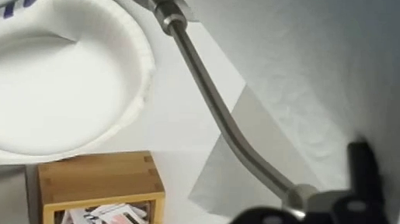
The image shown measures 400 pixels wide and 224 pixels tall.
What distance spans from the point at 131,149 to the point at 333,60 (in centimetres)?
36.7

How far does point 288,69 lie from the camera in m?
0.18

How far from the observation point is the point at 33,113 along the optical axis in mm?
428

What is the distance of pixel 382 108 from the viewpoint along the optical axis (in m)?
0.14

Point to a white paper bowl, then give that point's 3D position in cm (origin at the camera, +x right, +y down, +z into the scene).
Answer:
(44, 81), at (-10.2, -2.1, 41.8)

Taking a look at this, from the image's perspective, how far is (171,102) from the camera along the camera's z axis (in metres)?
0.49

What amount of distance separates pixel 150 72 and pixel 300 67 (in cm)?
30.1

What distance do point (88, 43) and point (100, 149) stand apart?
0.371 ft

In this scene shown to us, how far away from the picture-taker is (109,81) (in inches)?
16.89

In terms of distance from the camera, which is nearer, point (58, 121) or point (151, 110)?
point (58, 121)

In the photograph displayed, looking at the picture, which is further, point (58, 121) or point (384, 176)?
point (58, 121)

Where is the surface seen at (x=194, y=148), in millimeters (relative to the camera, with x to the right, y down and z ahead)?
(-4, 33, 525)

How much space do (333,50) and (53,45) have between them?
29.2 centimetres

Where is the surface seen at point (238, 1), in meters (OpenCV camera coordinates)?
(0.014, -0.039, 0.202)

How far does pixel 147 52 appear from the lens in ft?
1.48

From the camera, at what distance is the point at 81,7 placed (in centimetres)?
42.2

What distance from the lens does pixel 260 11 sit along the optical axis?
0.619ft

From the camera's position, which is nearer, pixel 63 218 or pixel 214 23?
pixel 214 23
